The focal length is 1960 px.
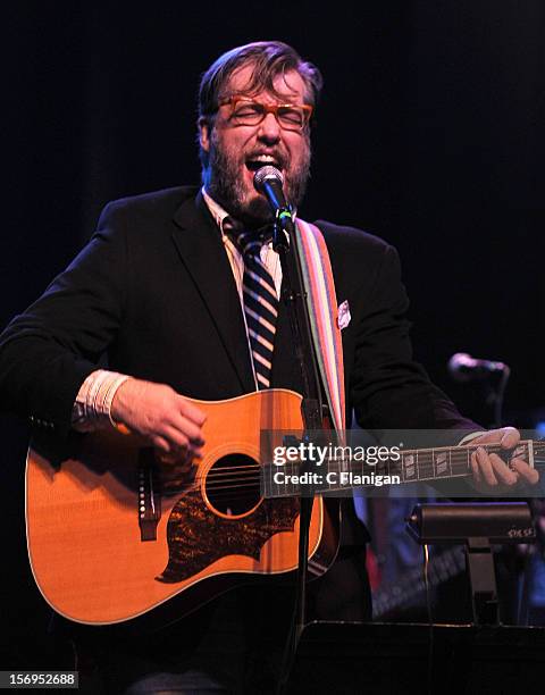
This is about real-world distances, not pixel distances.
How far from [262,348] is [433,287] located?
3616 mm

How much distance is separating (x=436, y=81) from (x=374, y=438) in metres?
3.53

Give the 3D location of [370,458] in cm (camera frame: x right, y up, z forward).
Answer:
(28, -32, 557)

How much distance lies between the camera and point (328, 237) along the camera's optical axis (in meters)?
6.77

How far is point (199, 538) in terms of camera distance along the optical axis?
5.49 meters

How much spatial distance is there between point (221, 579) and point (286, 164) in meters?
1.62

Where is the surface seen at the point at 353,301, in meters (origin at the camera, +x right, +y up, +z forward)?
(0.27, 0.15, 6.56)

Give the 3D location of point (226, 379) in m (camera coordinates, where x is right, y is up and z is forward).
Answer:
(-0.14, -0.10, 5.99)

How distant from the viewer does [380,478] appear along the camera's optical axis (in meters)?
5.55

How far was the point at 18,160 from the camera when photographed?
311 inches

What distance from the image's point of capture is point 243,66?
6559 millimetres

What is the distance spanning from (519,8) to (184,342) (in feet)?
13.5

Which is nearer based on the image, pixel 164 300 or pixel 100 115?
pixel 164 300

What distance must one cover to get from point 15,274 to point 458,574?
2.87 m

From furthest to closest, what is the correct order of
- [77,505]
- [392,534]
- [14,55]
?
[392,534] → [14,55] → [77,505]

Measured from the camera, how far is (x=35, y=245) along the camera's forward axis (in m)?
7.87

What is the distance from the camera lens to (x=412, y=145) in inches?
371

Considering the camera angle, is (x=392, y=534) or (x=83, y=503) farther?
(x=392, y=534)

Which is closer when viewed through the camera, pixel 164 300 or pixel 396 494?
pixel 164 300

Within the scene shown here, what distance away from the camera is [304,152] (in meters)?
6.61

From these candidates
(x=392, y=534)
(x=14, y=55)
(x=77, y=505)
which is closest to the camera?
(x=77, y=505)

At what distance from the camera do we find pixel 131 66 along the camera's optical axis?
843 centimetres

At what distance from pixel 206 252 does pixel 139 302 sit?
351 mm
